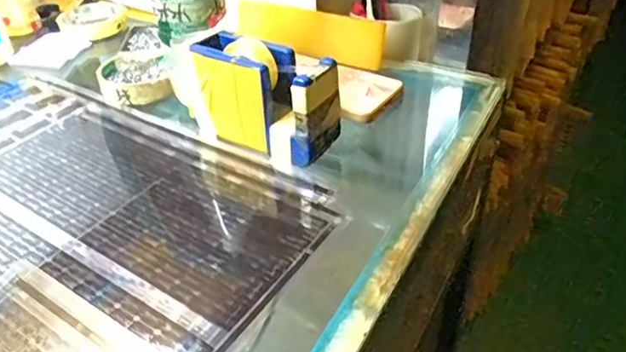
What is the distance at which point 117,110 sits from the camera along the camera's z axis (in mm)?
513

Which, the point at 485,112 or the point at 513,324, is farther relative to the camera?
the point at 513,324

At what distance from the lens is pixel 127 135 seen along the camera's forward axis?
471 mm

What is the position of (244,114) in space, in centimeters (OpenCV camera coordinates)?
(-5.6, -5.0, 43.2)

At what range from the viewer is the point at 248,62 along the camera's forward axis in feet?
1.325

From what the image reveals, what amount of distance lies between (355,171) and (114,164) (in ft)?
1.156

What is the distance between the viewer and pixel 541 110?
44.26 inches

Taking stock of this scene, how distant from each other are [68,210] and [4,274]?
2.66 inches

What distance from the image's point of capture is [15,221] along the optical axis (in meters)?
0.385

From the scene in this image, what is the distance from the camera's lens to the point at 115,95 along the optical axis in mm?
528

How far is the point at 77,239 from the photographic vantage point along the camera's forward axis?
36.8 centimetres

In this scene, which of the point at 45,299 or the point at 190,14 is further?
the point at 190,14

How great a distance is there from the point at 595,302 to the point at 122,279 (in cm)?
120.0

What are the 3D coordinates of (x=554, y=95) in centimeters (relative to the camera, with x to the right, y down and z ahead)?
(53.4, -17.7, 117.3)

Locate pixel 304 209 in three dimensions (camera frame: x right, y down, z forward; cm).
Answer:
(-0.6, 2.4, 38.2)

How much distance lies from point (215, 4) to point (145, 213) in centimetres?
19.8

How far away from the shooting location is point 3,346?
0.283 metres

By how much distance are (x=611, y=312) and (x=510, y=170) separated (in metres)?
0.469

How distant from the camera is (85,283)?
0.334 metres

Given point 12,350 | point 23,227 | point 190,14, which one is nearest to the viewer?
point 12,350

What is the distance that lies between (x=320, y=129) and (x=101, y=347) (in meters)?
0.217

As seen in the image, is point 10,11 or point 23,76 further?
point 10,11

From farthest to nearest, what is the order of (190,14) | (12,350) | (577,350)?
(577,350) > (190,14) > (12,350)
